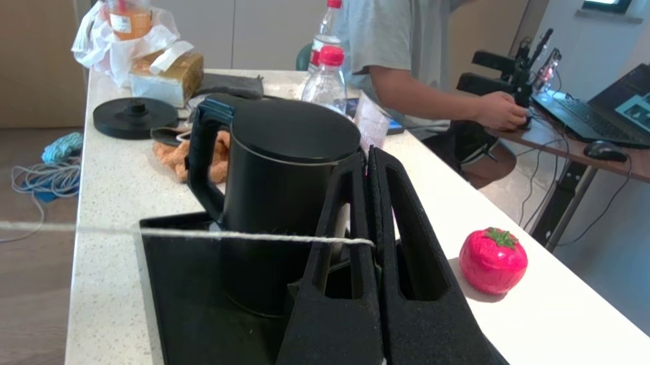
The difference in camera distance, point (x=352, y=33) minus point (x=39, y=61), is -1.02 m.
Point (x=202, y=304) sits 0.44 m from the camera.
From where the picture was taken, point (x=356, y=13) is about 1.00 m away.
